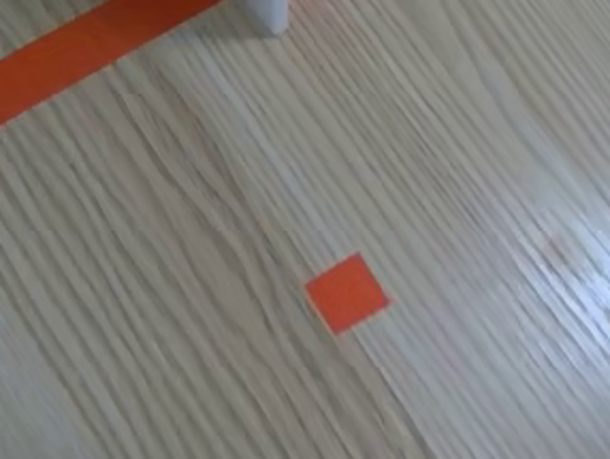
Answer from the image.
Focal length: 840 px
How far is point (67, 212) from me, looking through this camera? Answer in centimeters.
26.8 cm.
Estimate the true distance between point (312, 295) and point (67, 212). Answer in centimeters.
8.1 cm.
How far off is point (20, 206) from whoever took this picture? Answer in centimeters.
26.9 cm.
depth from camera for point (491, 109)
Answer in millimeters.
275 mm.
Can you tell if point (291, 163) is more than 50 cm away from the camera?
No.
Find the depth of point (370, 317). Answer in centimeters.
26.2 cm.
